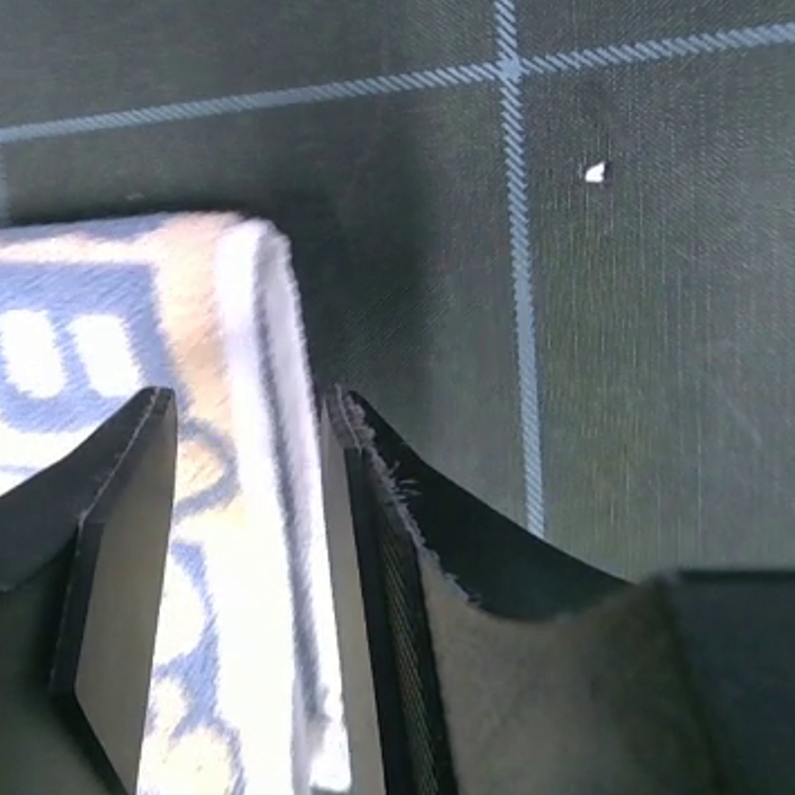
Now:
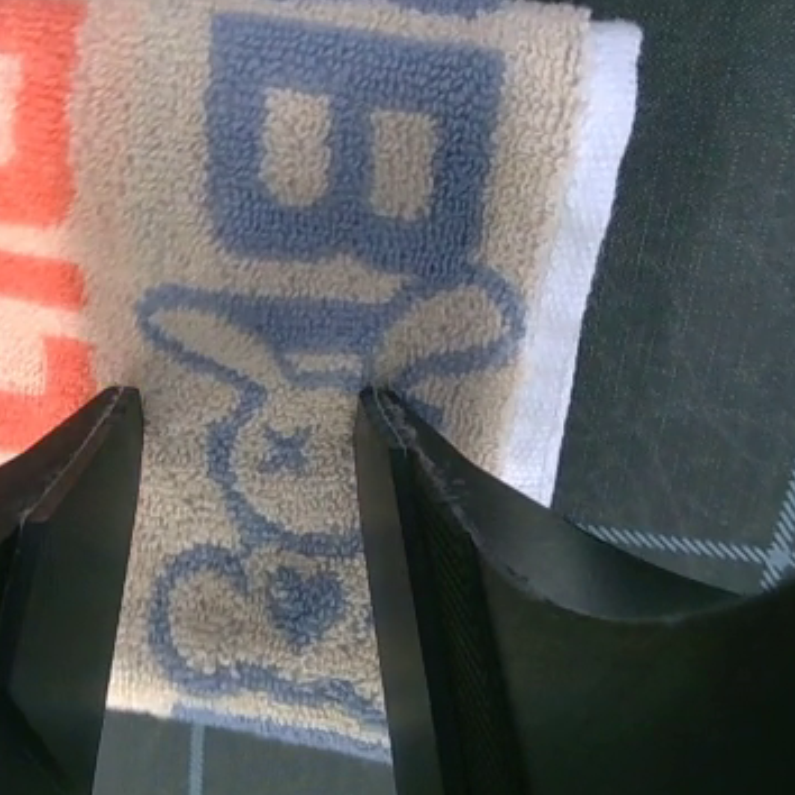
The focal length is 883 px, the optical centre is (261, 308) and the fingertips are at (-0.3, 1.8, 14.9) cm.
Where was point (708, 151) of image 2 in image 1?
[379, 294]
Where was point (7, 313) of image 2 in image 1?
out of view
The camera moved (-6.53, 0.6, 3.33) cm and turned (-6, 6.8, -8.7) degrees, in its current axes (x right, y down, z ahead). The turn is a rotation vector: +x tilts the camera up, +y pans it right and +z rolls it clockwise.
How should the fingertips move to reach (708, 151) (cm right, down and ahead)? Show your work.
Match in image 1: (379, 294)
Lens distortion: small
Corrected for the turn = (379, 294) rotated by (6, -6.8, 8.7) degrees = (282, 212)
Shift in x = 282 - 708 = -426 px
Pixels from centre = 282 - 261 = 21 px
Depth = (focal length * move right - pixels from centre * move ahead) / shift = (883 * (-6.53) - 21 * 3.33) / (-426) = (-5765.99 - 69.93) / (-426) = -5835.92 / (-426) = 13.7 cm
Right of the camera = (x - centre x) * depth / focal length = (708 - 261) * 13.7 / 883 = 6.9 cm
Down from the camera = (y - centre y) * depth / focal length = (151 - 308) * 13.7 / 883 = -2.4 cm
From the fingertips = (right, down, depth) - fingertips = (6.9, -2.4, 13.7) - (-0.3, 1.8, 14.9) = (7.2, -4.2, -1.2) cm
Between the fingers? no
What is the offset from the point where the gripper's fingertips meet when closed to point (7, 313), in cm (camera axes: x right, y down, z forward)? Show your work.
Match in image 1: out of view, so can't triangulate
Depth by eye ≈ 14.5 cm
Right of the camera = (x - centre x) * depth / focal length = (7 - 261) * 14.5 / 883 = -4.2 cm
Down from the camera = (y - centre y) * depth / focal length = (313 - 308) * 14.5 / 883 = 0.1 cm
From the fingertips = (right, down, depth) - fingertips = (-4.2, 0.1, 14.5) - (-0.3, 1.8, 14.9) = (-3.9, -1.7, -0.4) cm
Between the fingers? maybe
